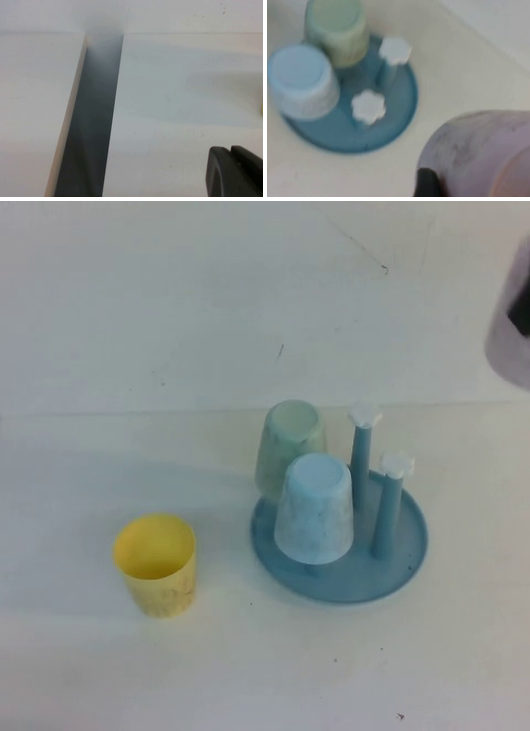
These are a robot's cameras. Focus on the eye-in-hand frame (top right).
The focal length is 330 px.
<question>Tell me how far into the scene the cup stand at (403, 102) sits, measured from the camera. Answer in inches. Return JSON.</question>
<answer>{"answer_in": 18}</answer>
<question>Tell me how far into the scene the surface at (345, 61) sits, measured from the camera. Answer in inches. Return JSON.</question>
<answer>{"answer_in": 14}</answer>
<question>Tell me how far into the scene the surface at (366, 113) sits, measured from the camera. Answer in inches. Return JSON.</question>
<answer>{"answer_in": 14}</answer>
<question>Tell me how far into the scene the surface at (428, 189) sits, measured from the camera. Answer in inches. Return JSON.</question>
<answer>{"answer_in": 4}</answer>
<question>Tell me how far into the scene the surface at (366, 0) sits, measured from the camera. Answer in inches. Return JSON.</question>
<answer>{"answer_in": 19}</answer>
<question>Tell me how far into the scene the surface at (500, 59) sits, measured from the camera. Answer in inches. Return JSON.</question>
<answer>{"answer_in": 20}</answer>
